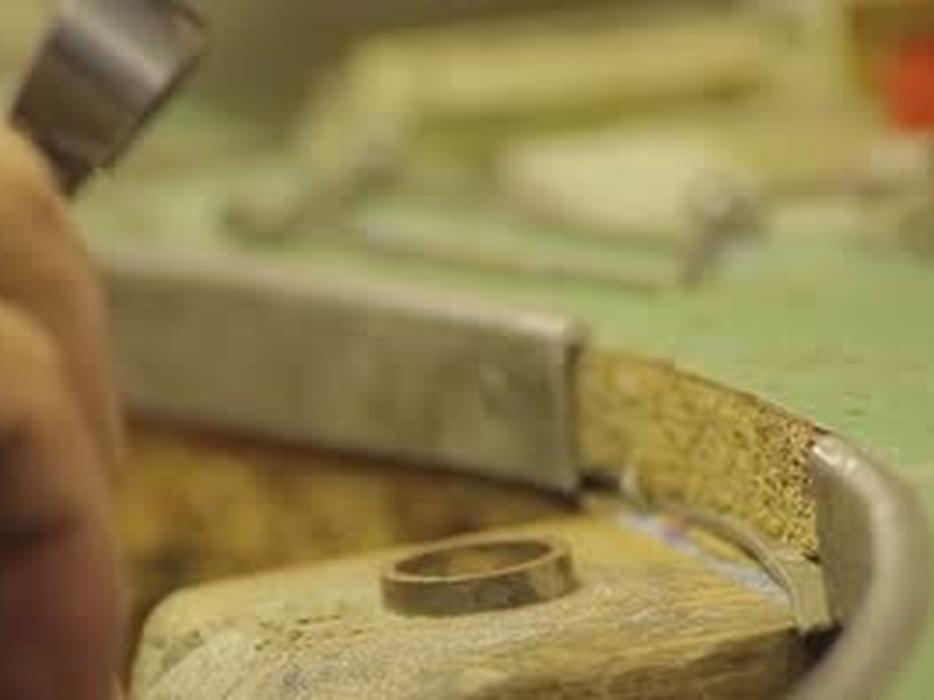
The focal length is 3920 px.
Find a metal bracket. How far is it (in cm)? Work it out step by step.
Position in the image: (348, 365)
Opposite edges: (113, 316), (571, 411)
Span in the image = sqrt((571 - 113)^2 + (411 - 316)^2) = 468 px
Real span: about 6.1 cm
Depth = focal length * real span / span in the image = 3920 * 6.1 / 468 = 51.1 cm
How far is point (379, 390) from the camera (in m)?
0.504
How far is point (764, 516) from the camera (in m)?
0.404
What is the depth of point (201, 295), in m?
0.545
